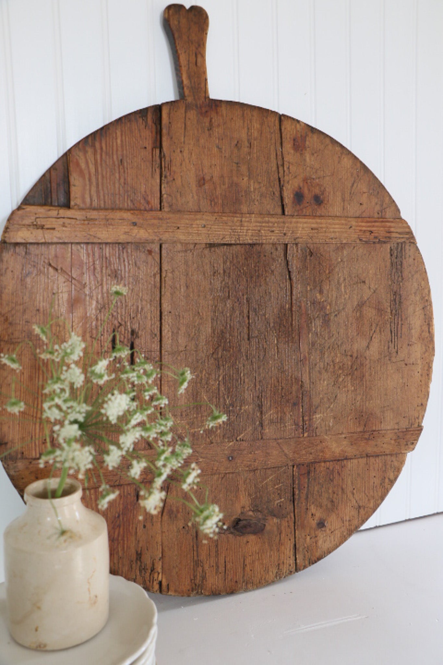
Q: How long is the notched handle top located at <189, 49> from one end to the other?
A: 4.5 in
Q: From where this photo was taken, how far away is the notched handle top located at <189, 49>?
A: 40.5 in
